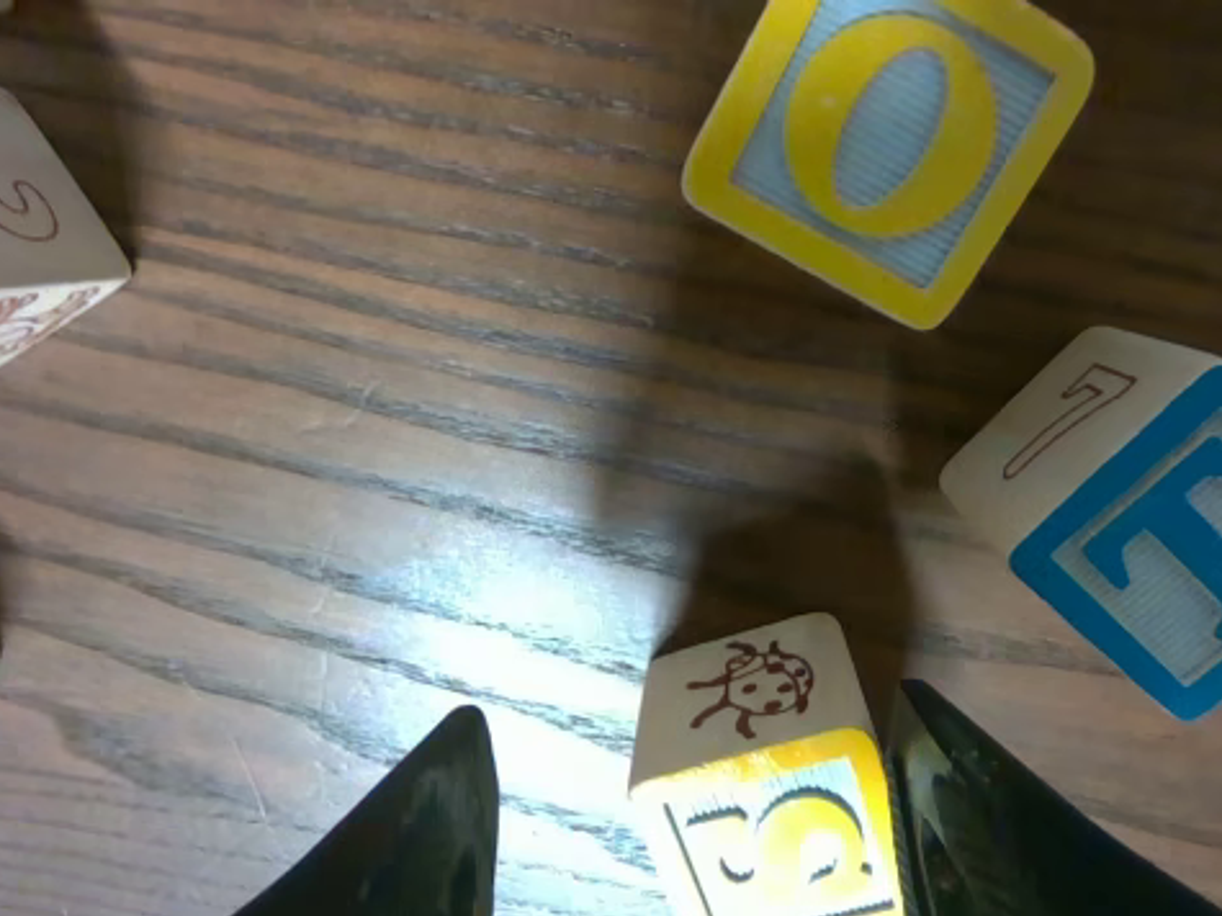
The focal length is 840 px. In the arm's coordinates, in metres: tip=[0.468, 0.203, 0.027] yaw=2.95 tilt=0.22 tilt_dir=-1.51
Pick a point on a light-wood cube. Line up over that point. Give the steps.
Light-wood cube: at (760, 783)
Spot straight below the gripper: (671, 723)
Offset right in the image ≈ 0.011 m
Offset up in the image ≈ -0.003 m
Image right, in the arm's axes = (cos(yaw), sin(yaw)) = (cos(2.95), sin(2.95)) = (-0.982, 0.190)
Image up, in the arm's axes = (-sin(yaw), cos(yaw)) = (-0.190, -0.982)
Move = offset right · image right + offset up · image up = 0.011 · (-0.982, 0.190) + (-0.003) · (-0.190, -0.982) = (-0.010, 0.005) m
Target = tip + move = (0.468, 0.203) + (-0.010, 0.005) = (0.458, 0.208) m
Distance to move = √((-0.010)² + 0.005²) = 0.011 m
Lined up to begin with (within 0.02 m)? 0.011 < 0.02, so yes
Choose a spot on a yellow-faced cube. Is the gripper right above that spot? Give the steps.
Yellow-faced cube: at (896, 106)
Spot straight below the gripper: (671, 723)
Offset right in the image ≈ 0.021 m
Offset up in the image ≈ 0.070 m
Image right, in the arm's axes = (cos(yaw), sin(yaw)) = (cos(2.95), sin(2.95)) = (-0.982, 0.190)
Image up, in the arm's axes = (-sin(yaw), cos(yaw)) = (-0.190, -0.982)
Move = offset right · image right + offset up · image up = 0.021 · (-0.982, 0.190) + 0.070 · (-0.190, -0.982) = (-0.034, -0.065) m
Target = tip + move = (0.468, 0.203) + (-0.034, -0.065) = (0.434, 0.138) m
Distance to move = √((-0.034)² + (-0.065)²) = 0.073 m
Lined up (within 0.02 m)? 0.073 ≥ 0.02, so no
